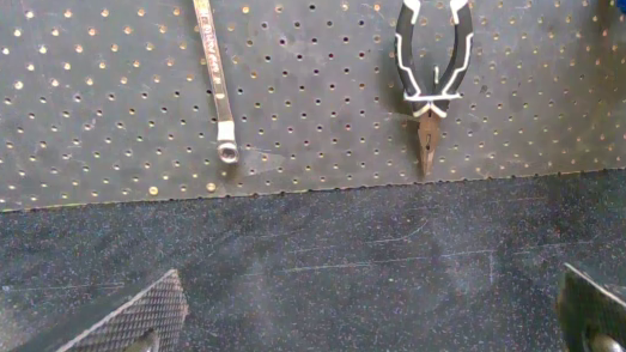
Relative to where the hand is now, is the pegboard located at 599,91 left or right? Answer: Right, no doubt.
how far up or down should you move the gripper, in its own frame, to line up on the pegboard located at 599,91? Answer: It's 43 mm down.
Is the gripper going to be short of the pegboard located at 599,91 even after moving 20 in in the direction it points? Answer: Nope
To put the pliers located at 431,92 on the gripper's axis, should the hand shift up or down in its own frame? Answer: Go down.
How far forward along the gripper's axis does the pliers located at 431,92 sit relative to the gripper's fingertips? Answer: 270 mm or so.
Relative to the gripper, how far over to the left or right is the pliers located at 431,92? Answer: 47 mm right, more or less.
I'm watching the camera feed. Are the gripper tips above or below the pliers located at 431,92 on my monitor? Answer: The gripper tips appear below the pliers located at 431,92 in the photo.
